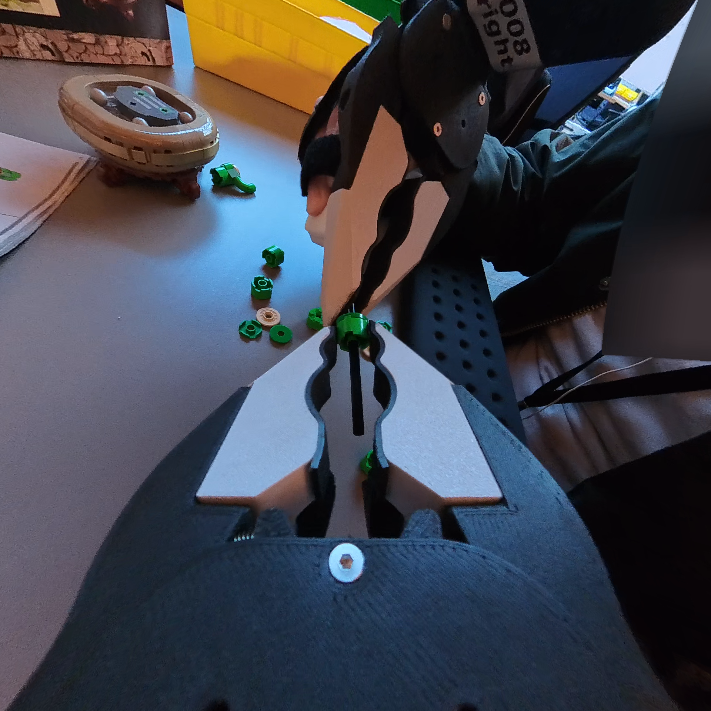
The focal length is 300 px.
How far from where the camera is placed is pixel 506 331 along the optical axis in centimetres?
35.6

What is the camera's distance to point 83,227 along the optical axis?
21.4 centimetres

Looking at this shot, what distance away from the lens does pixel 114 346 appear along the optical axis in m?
0.18

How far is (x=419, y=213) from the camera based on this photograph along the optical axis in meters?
0.16

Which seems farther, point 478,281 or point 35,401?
point 478,281

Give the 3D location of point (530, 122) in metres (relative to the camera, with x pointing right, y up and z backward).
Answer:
(0.569, 0.758, -0.968)

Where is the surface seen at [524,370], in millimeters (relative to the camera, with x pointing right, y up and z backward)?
(187, -16, -330)

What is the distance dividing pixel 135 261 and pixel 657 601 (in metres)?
0.42

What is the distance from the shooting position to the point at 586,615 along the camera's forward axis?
0.156ft

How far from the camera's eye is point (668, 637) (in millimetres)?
198

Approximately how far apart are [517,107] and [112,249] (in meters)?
1.19

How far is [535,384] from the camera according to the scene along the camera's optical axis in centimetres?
31.1

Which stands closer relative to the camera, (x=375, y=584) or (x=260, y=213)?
(x=375, y=584)

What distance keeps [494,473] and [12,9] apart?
1.744ft

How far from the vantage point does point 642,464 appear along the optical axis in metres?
0.20

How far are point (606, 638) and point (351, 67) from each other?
0.732 feet

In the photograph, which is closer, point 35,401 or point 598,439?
point 35,401
